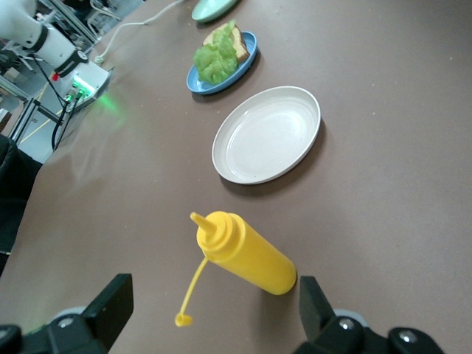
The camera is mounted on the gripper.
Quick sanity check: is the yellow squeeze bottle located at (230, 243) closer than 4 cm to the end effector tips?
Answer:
No.
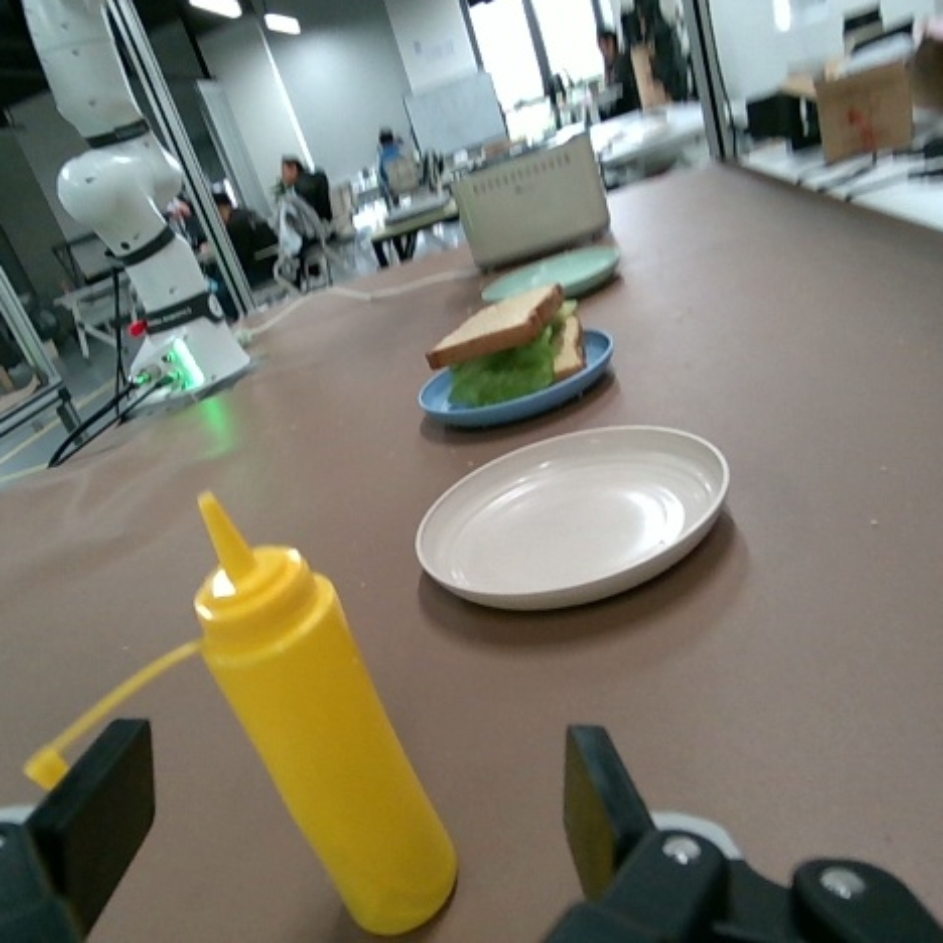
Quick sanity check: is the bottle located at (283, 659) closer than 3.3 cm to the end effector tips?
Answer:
No.
